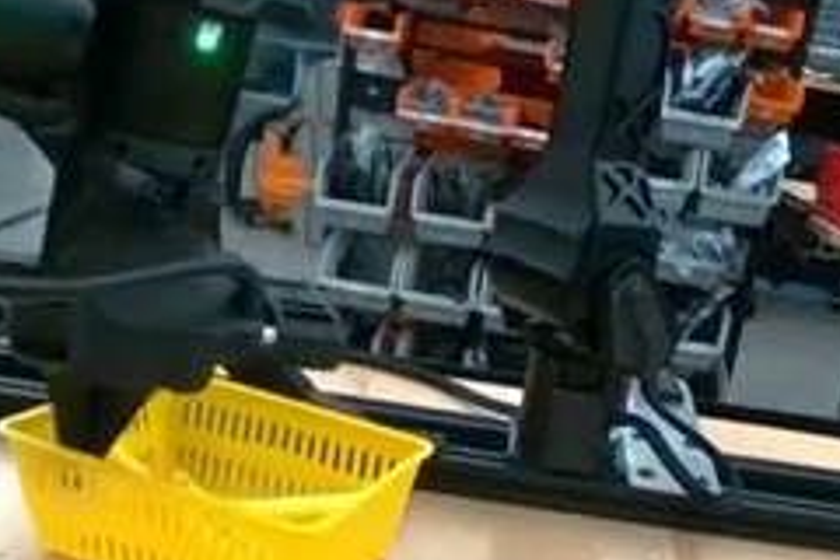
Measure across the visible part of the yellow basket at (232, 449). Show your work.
Actual size ≈ 16.6 cm
Edge pixels: (0, 428), (385, 547)
Apparent size = √((385 − 0)² + (547 − 428)²) = 403 px
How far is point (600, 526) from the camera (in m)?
0.59
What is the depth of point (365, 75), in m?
2.29
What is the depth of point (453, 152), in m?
2.27
